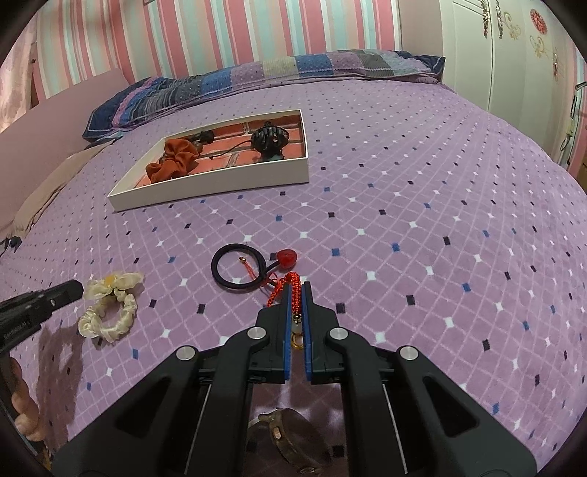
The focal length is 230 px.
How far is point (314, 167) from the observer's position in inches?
11.83

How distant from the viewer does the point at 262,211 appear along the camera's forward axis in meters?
0.242

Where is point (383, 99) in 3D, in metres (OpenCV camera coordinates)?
(0.264, -0.389, 0.540)

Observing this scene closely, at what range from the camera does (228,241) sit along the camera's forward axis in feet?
0.697

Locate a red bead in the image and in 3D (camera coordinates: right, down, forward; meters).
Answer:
[285, 258], at (-0.005, 0.019, 0.175)

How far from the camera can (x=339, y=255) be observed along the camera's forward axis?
0.603 ft

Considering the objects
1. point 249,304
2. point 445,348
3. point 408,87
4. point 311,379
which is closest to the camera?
point 311,379

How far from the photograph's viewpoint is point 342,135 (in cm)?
36.8

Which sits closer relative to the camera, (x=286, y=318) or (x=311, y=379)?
(x=311, y=379)

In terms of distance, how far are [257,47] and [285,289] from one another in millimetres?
1777

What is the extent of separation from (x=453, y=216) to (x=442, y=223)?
0.021 m

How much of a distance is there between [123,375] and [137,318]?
56mm

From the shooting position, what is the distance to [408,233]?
0.188 meters

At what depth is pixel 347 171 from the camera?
282 mm

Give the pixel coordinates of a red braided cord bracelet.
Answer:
[296, 295]

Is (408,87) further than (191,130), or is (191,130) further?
(408,87)

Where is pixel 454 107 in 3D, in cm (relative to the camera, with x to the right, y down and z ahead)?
(53.2, -41.5, 51.5)

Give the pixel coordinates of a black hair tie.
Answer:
(238, 269)

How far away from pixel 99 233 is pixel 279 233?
30.2 centimetres

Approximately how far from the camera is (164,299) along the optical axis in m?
0.170
